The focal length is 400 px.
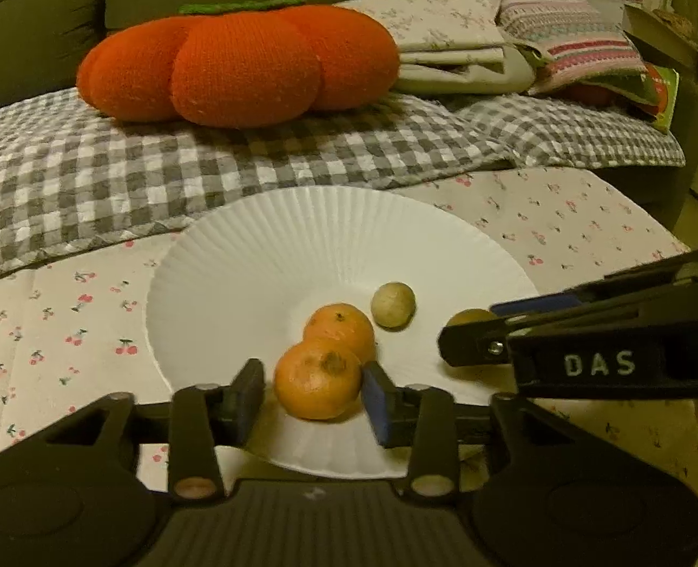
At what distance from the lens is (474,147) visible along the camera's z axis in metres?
0.389

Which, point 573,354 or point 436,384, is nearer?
point 573,354

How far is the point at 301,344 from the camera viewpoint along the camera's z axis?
15.0 centimetres

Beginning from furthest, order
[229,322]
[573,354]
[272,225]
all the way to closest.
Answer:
[272,225]
[229,322]
[573,354]

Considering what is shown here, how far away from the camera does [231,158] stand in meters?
0.318

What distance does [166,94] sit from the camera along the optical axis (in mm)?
282

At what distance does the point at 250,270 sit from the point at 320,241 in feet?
0.176

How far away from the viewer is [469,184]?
14.31 inches

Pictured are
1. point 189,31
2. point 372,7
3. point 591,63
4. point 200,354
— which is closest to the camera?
point 200,354

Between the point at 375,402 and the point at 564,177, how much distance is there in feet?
1.315

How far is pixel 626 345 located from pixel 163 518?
0.099 metres

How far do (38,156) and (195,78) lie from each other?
169mm

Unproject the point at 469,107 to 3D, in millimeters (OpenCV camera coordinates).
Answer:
(186, -262, 547)

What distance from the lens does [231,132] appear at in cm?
33.6

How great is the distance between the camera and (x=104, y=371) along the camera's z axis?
19.5 cm

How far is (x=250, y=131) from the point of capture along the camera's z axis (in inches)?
13.48

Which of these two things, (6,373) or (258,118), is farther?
(258,118)

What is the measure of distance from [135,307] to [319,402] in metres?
0.161

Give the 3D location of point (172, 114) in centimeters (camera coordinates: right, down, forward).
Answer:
(-15.2, -14.7, 30.5)

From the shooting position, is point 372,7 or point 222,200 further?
point 372,7

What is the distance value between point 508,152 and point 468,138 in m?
0.047

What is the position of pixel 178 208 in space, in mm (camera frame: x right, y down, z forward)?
(-132, -59, 291)

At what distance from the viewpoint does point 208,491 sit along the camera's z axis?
5.9cm
